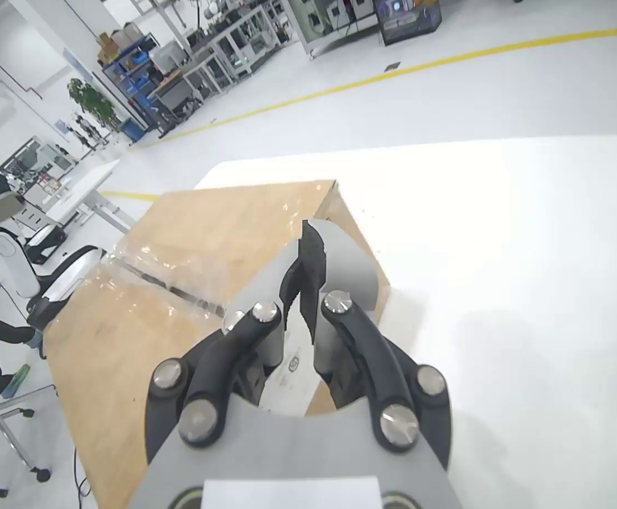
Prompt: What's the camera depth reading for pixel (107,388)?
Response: 7.5 inches

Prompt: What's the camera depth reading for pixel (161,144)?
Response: 167.6 inches

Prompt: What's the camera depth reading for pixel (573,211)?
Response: 9.7 inches

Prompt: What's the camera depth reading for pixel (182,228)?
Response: 11.0 inches

